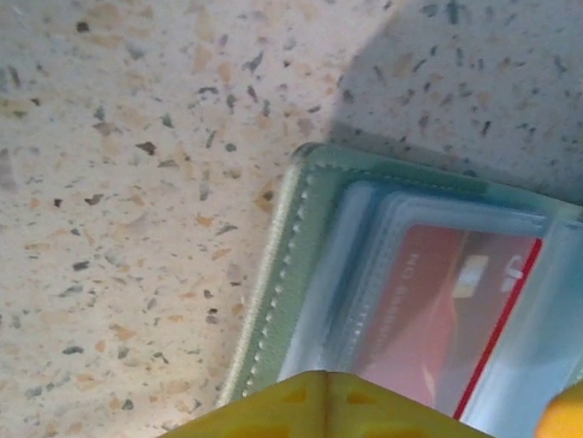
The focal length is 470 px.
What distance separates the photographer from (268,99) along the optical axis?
79 mm

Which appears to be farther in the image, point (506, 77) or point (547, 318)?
point (547, 318)

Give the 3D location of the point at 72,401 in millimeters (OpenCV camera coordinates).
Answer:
(-39, 32, 84)

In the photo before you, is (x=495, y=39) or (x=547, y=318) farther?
(x=547, y=318)

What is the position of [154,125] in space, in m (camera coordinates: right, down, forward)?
(-0.021, -0.014, 0.072)

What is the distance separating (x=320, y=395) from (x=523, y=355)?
95 mm

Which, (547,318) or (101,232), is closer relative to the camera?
(101,232)

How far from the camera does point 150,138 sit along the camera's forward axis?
0.073m

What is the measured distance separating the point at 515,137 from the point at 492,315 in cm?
4.7

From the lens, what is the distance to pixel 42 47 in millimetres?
62

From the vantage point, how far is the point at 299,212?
0.083 m

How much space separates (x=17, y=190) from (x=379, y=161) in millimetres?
60

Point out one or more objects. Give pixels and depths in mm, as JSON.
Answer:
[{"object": "green-edged wallet", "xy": [296, 240], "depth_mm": 84}]

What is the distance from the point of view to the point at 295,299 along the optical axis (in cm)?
8.8

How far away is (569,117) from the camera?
0.121 meters

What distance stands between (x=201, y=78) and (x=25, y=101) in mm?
24

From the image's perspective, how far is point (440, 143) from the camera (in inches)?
4.02

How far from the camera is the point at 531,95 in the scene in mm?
110
